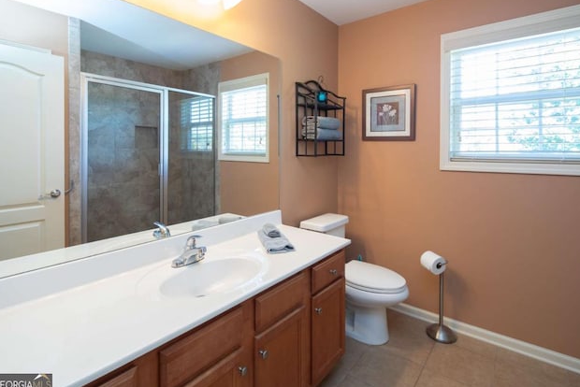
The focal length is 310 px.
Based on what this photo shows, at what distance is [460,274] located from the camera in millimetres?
2259

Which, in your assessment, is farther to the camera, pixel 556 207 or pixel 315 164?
pixel 315 164

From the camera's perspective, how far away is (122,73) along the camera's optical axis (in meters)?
1.30

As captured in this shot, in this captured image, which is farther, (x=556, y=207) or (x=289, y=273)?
(x=556, y=207)

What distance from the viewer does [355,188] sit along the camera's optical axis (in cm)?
275

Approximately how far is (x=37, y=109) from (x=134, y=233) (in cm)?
58

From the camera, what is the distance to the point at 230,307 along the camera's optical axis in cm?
104

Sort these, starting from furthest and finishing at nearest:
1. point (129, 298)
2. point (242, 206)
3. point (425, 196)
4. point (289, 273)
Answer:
point (425, 196), point (242, 206), point (289, 273), point (129, 298)

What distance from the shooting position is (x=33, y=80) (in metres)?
1.06

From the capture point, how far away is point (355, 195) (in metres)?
2.76

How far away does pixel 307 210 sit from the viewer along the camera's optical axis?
247cm

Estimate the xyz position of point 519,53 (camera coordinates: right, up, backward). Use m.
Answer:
(1.48, 0.90, -1.98)

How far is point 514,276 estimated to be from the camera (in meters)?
2.06

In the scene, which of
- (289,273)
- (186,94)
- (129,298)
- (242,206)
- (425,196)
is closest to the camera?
(129,298)

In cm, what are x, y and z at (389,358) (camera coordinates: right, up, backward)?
(65, -107, -200)

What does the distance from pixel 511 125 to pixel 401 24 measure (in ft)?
3.61

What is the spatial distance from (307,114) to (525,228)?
167 centimetres

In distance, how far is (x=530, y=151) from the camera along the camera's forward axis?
197 cm

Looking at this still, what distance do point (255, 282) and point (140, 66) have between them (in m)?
1.06

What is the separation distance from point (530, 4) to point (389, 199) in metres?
1.54

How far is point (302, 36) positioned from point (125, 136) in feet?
5.20

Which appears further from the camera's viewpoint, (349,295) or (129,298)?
(349,295)

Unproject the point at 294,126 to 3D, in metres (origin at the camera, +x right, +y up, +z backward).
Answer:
(0.03, 0.49, -2.27)
